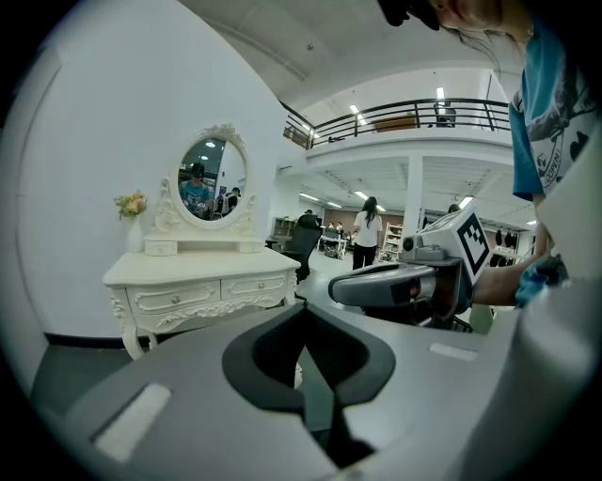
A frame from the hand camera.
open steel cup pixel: Not in frame.
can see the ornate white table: Yep.
